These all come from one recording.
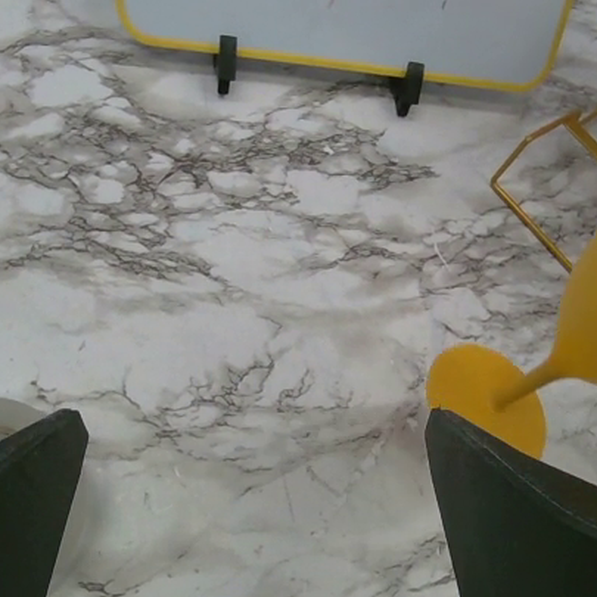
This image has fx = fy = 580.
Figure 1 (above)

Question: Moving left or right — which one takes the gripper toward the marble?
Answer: left

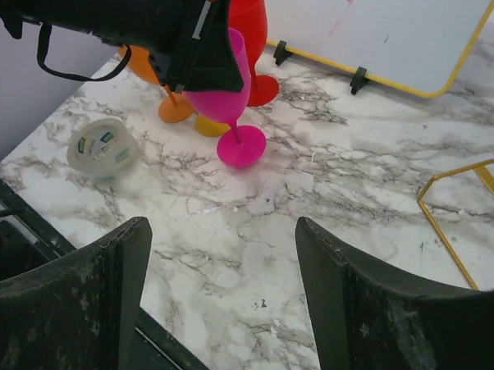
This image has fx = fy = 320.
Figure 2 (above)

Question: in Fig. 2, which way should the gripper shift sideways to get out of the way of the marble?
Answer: left

